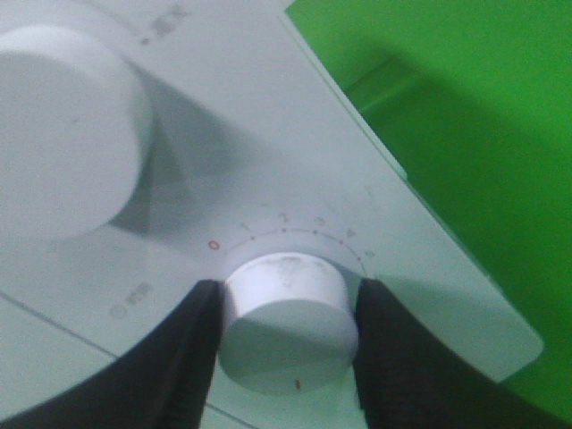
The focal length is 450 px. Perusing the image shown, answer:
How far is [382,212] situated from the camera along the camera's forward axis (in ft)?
0.38

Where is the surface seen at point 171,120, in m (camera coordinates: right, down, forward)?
(-0.025, -0.017, 0.095)

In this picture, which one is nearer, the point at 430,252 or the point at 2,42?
the point at 2,42

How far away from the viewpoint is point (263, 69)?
0.09m

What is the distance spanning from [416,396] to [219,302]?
0.06 metres

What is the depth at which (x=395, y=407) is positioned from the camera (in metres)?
0.09

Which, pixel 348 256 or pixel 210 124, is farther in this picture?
pixel 348 256

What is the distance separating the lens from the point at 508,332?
147 mm

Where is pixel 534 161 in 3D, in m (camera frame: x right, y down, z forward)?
(0.127, -0.019, 0.231)

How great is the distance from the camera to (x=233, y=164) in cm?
10.3

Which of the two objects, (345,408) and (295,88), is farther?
(345,408)

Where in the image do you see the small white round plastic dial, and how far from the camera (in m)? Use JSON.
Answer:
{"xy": [283, 333], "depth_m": 0.106}

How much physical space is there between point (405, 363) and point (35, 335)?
0.10m

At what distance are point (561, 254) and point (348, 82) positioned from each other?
0.29 metres

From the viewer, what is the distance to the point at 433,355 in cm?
8.4

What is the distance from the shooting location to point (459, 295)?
134 millimetres

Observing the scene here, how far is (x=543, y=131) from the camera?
0.24 m

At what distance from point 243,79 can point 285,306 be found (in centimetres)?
5.1
